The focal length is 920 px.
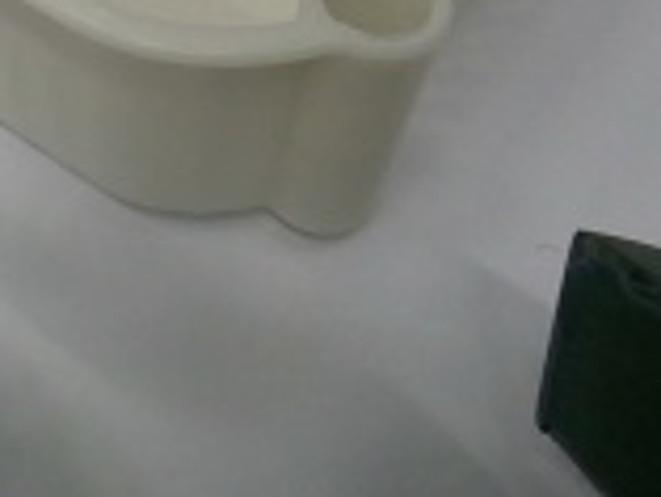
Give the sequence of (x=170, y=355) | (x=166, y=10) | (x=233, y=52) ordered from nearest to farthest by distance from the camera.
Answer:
(x=233, y=52)
(x=170, y=355)
(x=166, y=10)

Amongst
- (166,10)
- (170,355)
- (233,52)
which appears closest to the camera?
(233,52)

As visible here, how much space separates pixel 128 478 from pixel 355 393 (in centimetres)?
3.1

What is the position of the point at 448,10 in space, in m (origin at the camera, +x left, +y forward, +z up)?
(-0.012, 0.101, 0.025)

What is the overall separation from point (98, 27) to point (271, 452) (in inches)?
2.17

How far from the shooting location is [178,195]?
0.403 ft

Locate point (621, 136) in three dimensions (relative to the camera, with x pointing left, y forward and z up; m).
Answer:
(-0.042, 0.153, 0.017)

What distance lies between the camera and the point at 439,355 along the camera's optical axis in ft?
0.415

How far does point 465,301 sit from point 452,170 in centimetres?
2.2

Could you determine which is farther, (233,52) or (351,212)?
(351,212)

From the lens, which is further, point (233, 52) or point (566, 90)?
point (566, 90)

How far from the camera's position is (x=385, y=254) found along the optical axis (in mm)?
133

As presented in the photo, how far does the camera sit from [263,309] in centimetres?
12.5

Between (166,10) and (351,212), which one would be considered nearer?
(351,212)

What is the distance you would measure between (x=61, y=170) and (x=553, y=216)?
71 millimetres

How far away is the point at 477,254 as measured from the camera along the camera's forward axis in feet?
0.447

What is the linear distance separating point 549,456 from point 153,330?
0.051 m

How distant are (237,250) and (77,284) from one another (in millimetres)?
23

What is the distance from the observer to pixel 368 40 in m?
0.099

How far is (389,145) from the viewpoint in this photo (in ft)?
0.380

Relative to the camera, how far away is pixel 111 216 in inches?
5.00

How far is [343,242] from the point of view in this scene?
5.23 inches

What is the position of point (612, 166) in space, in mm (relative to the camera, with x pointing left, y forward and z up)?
(-40, 149, 12)
